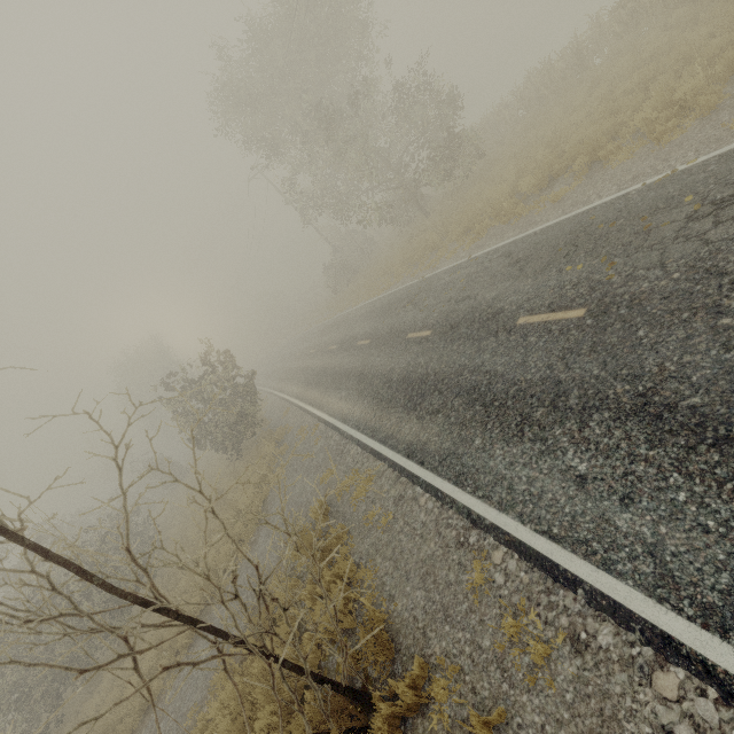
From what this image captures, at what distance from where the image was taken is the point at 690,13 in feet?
36.2

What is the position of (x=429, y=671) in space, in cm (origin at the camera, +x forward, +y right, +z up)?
(453, 77, -376)

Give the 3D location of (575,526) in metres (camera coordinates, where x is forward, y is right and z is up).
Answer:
(4.10, 2.32, -1.79)

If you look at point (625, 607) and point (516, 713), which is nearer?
point (625, 607)

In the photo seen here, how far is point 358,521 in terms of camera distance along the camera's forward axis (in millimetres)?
7895

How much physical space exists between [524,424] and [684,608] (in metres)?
2.82

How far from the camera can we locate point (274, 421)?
2148 cm

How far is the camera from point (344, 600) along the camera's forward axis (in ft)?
21.0

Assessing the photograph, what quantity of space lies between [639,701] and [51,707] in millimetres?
20265

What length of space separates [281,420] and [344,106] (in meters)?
18.8

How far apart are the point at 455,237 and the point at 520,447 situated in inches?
490

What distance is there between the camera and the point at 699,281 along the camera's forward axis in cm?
477

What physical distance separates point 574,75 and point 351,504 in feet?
75.7

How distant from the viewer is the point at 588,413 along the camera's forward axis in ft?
15.8

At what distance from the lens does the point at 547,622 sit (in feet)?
12.7

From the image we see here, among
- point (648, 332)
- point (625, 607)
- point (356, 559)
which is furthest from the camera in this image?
point (356, 559)

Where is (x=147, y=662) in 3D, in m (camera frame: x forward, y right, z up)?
(11.61, -6.95, -9.34)

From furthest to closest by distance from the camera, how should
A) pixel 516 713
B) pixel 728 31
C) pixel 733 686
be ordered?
1. pixel 728 31
2. pixel 516 713
3. pixel 733 686

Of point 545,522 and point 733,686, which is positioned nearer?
point 733,686

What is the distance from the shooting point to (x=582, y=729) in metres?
3.15

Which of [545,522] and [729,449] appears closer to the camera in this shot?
[729,449]

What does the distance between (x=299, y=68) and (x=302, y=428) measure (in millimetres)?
18419
